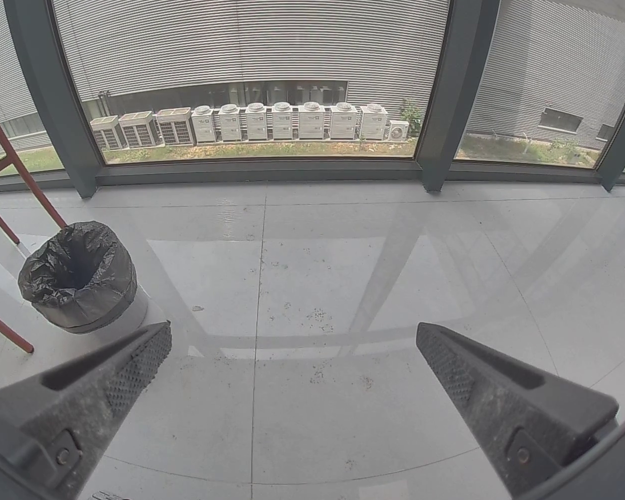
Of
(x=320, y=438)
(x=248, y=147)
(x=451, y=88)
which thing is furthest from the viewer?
(x=248, y=147)

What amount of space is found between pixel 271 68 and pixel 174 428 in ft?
3.399

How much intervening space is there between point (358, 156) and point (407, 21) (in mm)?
542

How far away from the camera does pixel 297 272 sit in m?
0.740

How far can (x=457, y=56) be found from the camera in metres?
0.635

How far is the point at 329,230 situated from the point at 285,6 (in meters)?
0.733

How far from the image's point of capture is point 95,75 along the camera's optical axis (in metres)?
0.634

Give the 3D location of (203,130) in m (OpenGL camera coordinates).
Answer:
(-0.416, 0.448, -0.871)

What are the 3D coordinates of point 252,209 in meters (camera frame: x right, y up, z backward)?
(-0.213, 0.140, -0.890)

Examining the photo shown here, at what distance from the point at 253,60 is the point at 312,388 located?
0.956 metres

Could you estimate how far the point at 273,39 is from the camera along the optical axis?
2.147 feet

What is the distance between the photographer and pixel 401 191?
0.978m

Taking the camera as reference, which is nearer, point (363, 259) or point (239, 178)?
point (363, 259)

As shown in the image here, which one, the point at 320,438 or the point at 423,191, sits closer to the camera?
the point at 320,438

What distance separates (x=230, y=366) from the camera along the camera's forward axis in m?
0.570

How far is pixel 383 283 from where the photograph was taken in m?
0.727

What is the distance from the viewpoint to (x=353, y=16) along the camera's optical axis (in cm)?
61.5

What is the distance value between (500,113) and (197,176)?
1319 mm

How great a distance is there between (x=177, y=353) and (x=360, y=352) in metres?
0.433

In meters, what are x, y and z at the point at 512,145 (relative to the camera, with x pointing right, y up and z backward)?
(0.979, 0.457, -1.009)

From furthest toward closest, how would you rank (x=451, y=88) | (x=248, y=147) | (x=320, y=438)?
(x=248, y=147), (x=451, y=88), (x=320, y=438)

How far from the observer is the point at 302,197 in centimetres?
93.5
